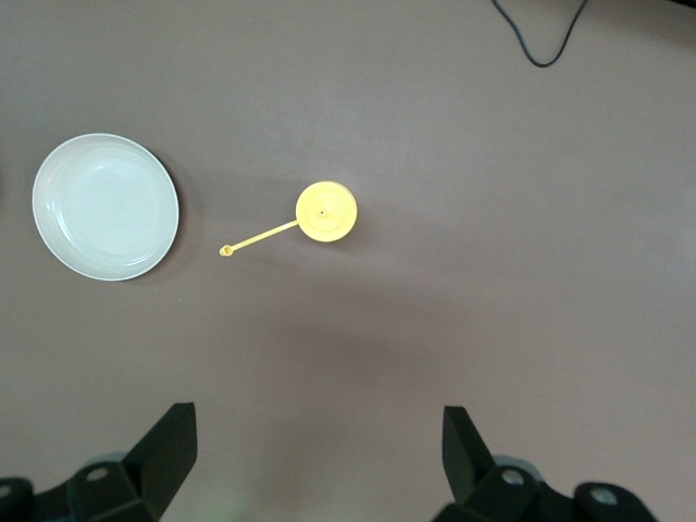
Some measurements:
Is the white plate at (104, 208) nearer the camera than the yellow bottle at (325, 211) is? Yes or no? No.
How far from the yellow bottle at (325, 211) is the white plate at (104, 208)? In the real scene, the white plate at (104, 208) and the yellow bottle at (325, 211) are separated by 35.9 centimeters, point to point.
What distance is the point at (42, 273) from the camera at? The point at (42, 273) is at a depth of 60.6 centimeters.
How far would I have to move to get from the point at (169, 65) to the point at (42, 273) in a straight line? A straight line from the point at (169, 65) to the point at (42, 273) would be 34.9 centimeters long.
Depth to the point at (430, 200), please. The depth of the point at (430, 200) is 58.9 centimeters.
Checking: how far is the point at (363, 365) from my camera right now? Looking through the camera, the point at (363, 365) is about 62.6 centimeters away.
Check: the point at (420, 338) nearer than 140 centimeters to camera? Yes or no? Yes.
